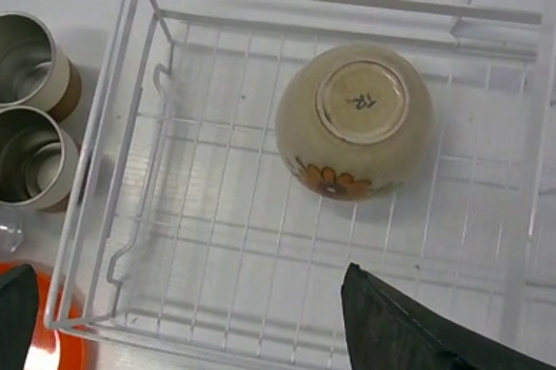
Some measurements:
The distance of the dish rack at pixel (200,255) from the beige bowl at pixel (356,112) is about 182mm.
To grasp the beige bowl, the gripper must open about 107mm.
